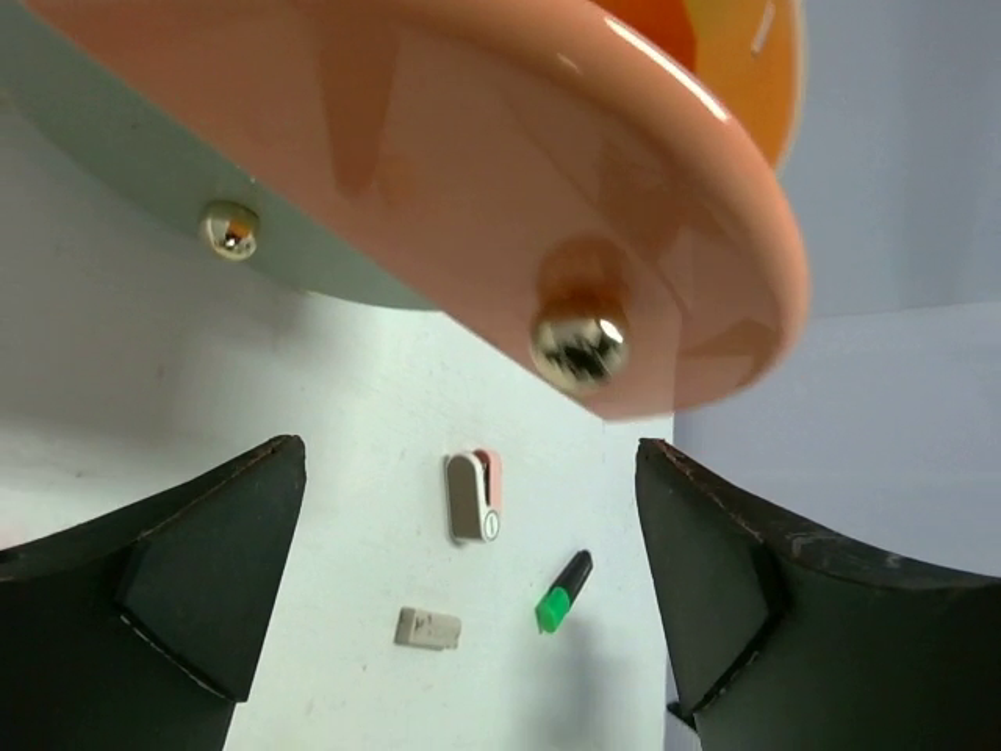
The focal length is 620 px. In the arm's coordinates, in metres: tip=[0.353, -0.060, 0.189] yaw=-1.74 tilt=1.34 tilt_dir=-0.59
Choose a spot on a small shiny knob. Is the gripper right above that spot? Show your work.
Small shiny knob: at (227, 227)
Going straight down, the gripper lands at: (84, 471)
Error right in the picture: about 0.006 m
Error up in the picture: about 0.089 m
Picture right, in the arm's axes = (cos(yaw), sin(yaw)) = (cos(-1.74), sin(-1.74)) = (-0.168, -0.986)
Picture up, in the arm's axes = (-sin(yaw), cos(yaw)) = (0.986, -0.168)
Move = error right * picture right + error up * picture up = 0.006 * (-0.168, -0.986) + 0.089 * (0.986, -0.168) = (0.087, -0.021) m
New position = tip + move = (0.353, -0.060) + (0.087, -0.021) = (0.440, -0.081) m
Distance to move = sqrt(0.087^2 + (-0.021)^2) = 0.089 m
Lined up (within 0.02 m)? 0.089 >= 0.02, so no
